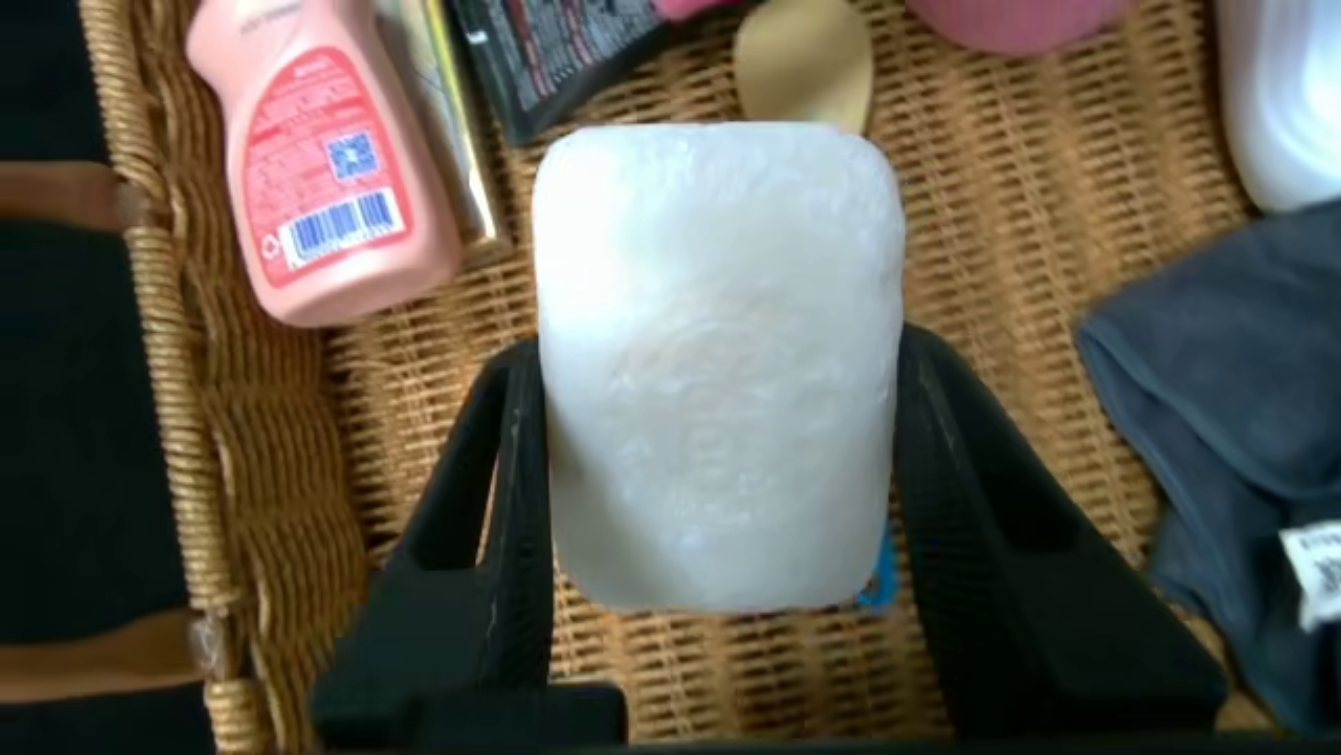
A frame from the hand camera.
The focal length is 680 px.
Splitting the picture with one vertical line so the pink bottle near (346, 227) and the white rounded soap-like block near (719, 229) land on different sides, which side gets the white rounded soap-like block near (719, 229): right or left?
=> Right
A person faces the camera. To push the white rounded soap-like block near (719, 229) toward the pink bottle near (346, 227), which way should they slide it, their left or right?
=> Right
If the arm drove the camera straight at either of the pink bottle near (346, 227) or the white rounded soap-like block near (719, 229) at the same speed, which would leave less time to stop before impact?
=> The white rounded soap-like block
